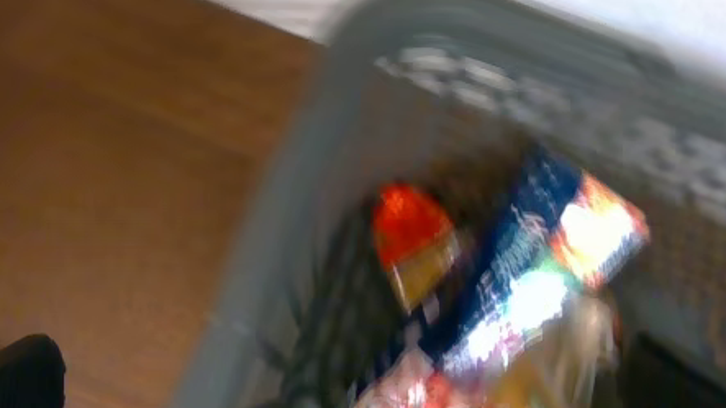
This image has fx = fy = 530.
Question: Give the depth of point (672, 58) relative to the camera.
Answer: 40.8 cm

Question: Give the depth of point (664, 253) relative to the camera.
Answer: 43.4 cm

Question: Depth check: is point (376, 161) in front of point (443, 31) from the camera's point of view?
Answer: no

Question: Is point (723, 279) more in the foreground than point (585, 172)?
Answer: no

